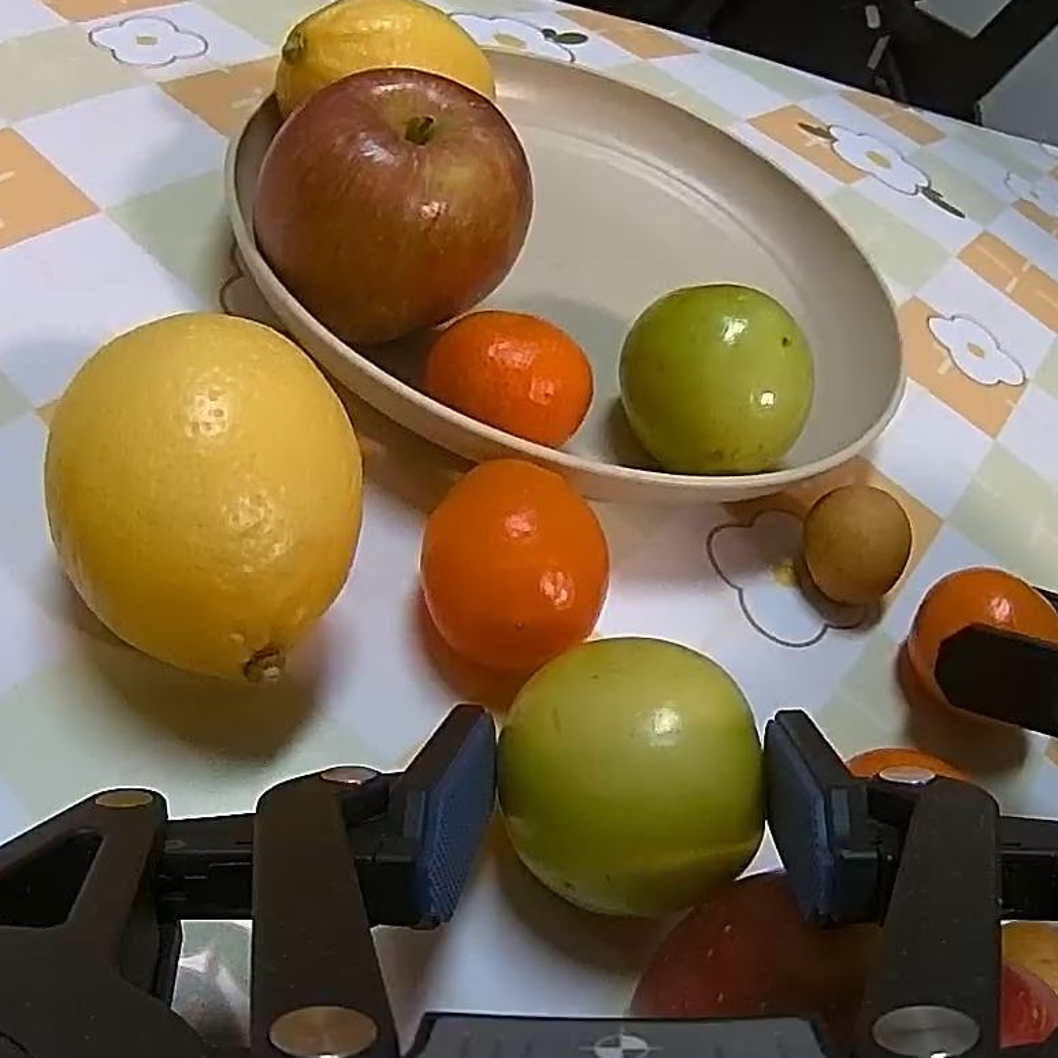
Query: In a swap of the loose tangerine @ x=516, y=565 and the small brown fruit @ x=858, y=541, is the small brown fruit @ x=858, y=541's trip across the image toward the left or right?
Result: left
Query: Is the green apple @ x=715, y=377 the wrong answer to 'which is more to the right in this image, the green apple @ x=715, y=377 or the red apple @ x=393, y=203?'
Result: no
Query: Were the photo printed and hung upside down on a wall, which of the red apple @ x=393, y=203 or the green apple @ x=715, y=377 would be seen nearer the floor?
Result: the red apple
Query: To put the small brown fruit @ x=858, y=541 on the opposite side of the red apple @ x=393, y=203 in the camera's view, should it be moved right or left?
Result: left
